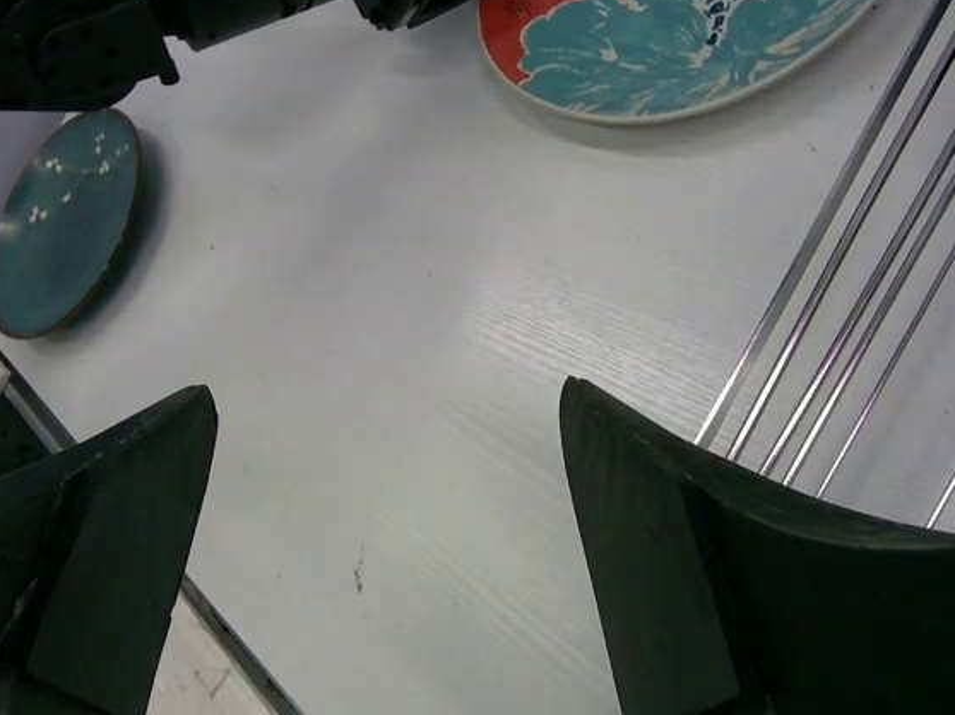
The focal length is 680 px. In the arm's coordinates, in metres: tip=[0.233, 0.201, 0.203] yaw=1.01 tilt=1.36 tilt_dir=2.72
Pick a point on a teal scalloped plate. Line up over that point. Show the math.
Teal scalloped plate: at (668, 5)
Spot straight below the gripper: (623, 504)
Gap right in the picture ≈ 0.063 m
Gap up in the picture ≈ 0.231 m
Picture right, in the arm's axes = (cos(yaw), sin(yaw)) = (cos(1.01), sin(1.01)) = (0.532, 0.847)
Picture up, in the arm's axes = (-sin(yaw), cos(yaw)) = (-0.847, 0.532)
Move = gap right × picture right + gap up × picture up = 0.063 × (0.532, 0.847) + 0.231 × (-0.847, 0.532) = (-0.162, 0.176) m
Target = tip + move = (0.233, 0.201) + (-0.162, 0.176) = (0.071, 0.377) m
Length of the move = √((-0.162)² + 0.176²) = 0.239 m
Lined up already (within 0.02 m)? 0.239 ≥ 0.02, so no
